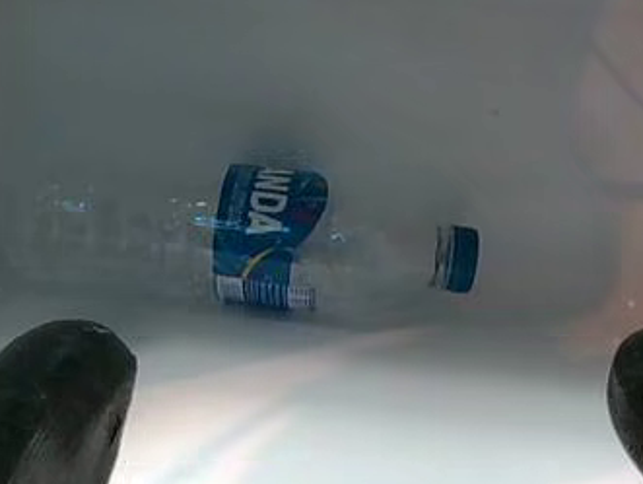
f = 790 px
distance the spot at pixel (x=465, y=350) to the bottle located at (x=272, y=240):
97 millimeters.
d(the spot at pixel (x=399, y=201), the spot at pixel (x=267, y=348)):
91 millimeters.
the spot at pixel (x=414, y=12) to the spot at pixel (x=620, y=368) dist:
261 millimeters.
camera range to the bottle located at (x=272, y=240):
332 millimeters.
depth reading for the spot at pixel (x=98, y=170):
370 millimeters.
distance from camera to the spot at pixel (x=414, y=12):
334 millimeters.
